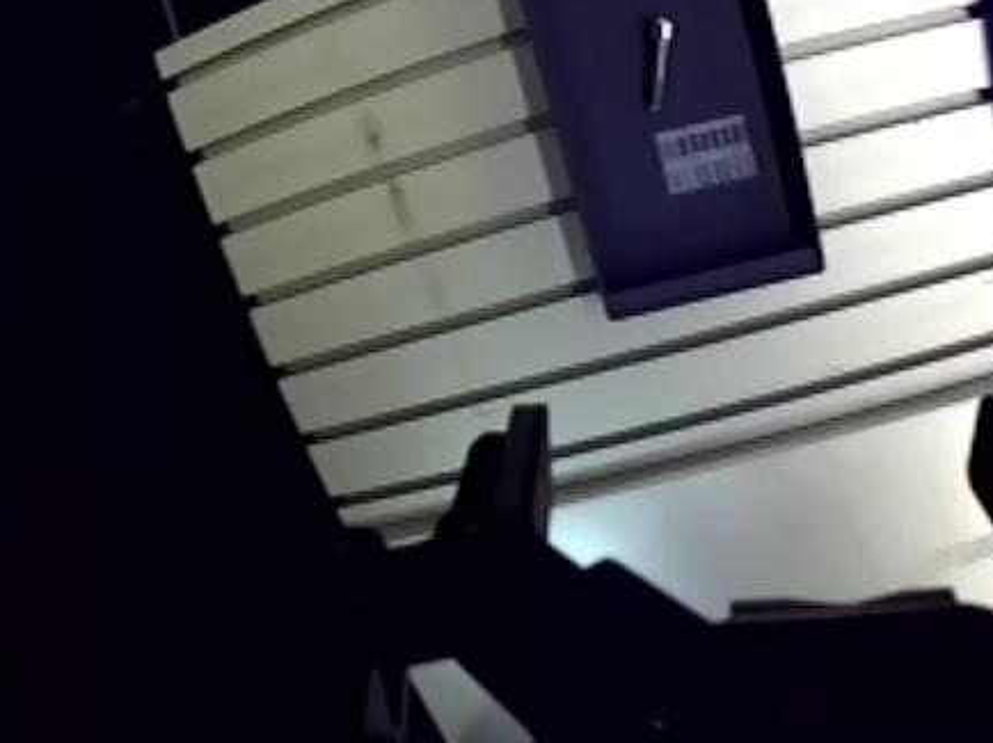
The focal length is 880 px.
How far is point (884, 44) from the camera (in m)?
0.464
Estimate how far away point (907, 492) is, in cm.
54.2
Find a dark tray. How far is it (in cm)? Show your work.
Location: (687, 177)
Edge pixels: (558, 139), (782, 82)
Size in the image = sqrt((782 - 558)**2 + (139 - 82)**2) = 231 px
Actual size ~ 12.6 cm
Depth = focal length * actual size / size in the image = 880 * 12.6 / 231 = 48.0 cm
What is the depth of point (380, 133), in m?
0.494
